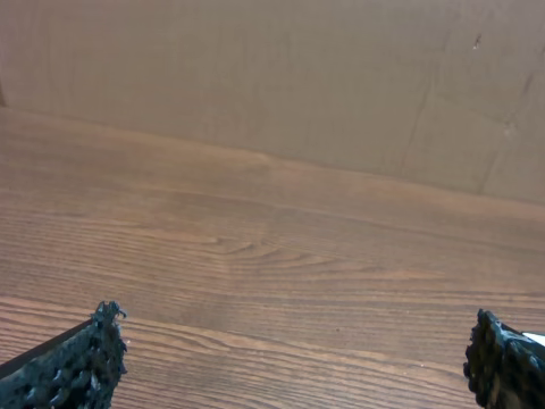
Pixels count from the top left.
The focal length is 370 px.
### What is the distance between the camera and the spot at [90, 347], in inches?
3.4 inches.

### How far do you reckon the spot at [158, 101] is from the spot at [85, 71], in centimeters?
12.0 centimeters.

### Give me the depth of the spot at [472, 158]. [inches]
23.3 inches.

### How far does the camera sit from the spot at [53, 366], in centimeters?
7.4 centimeters.

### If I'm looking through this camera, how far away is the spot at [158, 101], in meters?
0.613 meters.

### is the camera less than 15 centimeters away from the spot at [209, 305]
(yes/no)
No.

